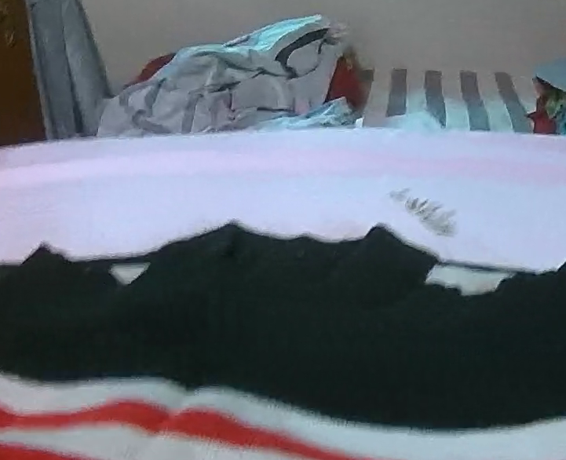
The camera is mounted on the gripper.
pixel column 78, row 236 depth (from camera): 0.393 meters
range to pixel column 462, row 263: 0.309 meters
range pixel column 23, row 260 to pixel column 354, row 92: 1.178 meters
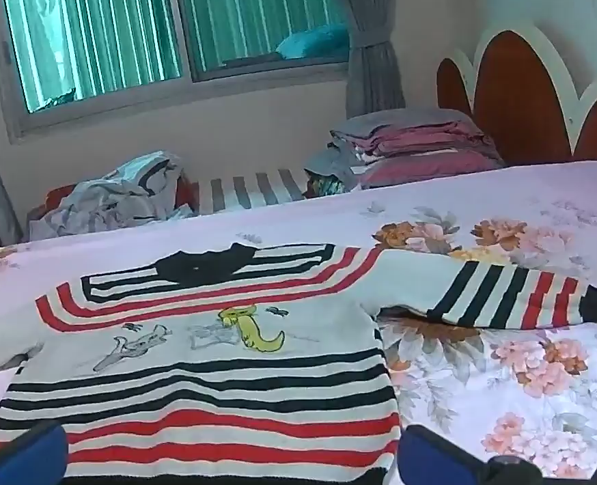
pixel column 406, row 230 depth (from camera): 0.805 meters
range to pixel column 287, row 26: 2.221 meters
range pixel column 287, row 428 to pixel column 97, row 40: 2.173 meters
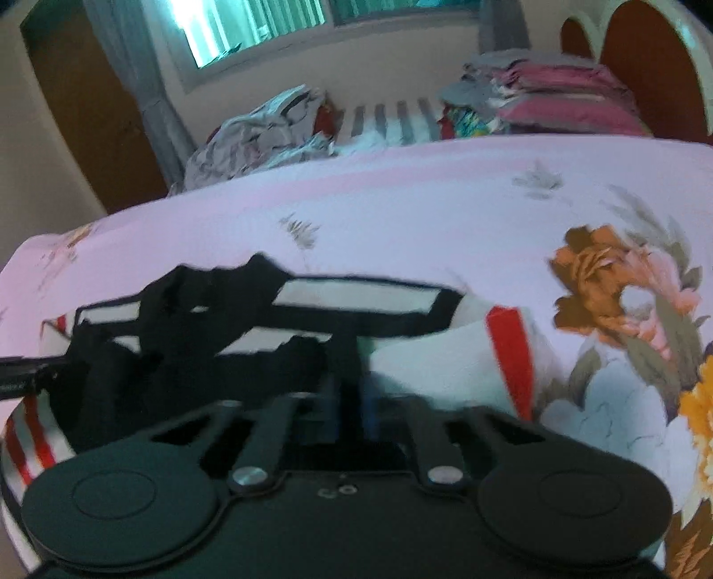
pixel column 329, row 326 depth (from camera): 0.203 meters
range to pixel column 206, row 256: 0.299 meters
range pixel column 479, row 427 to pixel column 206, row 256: 0.294 meters
